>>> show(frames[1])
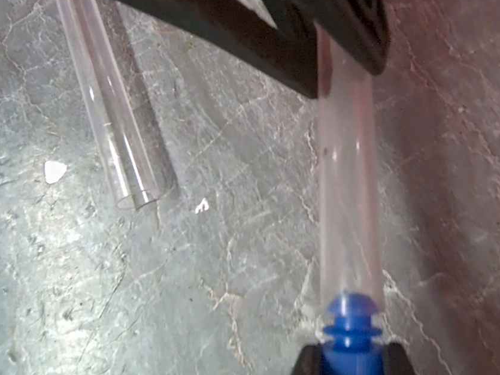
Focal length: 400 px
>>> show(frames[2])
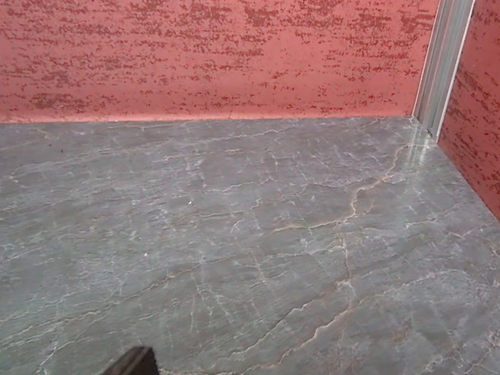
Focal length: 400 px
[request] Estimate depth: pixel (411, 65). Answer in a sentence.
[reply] The camera is separated from pixel (411, 65) by 51.9 cm.
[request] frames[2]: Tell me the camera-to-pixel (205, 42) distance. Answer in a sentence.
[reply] Pixel (205, 42) sits 48.3 cm from the camera.
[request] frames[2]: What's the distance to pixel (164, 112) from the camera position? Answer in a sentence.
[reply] Relative to the camera, pixel (164, 112) sits at a depth of 53.6 cm.
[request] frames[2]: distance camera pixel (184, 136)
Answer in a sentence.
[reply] From where the picture was taken, pixel (184, 136) is about 48.3 cm away.
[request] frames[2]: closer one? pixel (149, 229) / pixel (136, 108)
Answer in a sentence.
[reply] Weighing pixel (149, 229) against pixel (136, 108) for camera distance, the nearer is pixel (149, 229).
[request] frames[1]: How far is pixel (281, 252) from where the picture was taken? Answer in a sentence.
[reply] Pixel (281, 252) sits 15.9 cm from the camera.
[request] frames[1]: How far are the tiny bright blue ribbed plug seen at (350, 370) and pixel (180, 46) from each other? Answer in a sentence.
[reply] Taking depth into account, the tiny bright blue ribbed plug seen at (350, 370) and pixel (180, 46) are 14.6 cm apart.
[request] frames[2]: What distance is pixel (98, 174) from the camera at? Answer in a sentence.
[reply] The camera sees pixel (98, 174) at a depth of 43.0 cm.
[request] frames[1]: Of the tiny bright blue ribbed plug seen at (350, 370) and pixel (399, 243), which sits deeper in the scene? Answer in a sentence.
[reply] Depth comparison of the tiny bright blue ribbed plug seen at (350, 370) and pixel (399, 243): the farther is pixel (399, 243).
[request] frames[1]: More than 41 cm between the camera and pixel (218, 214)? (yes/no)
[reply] no
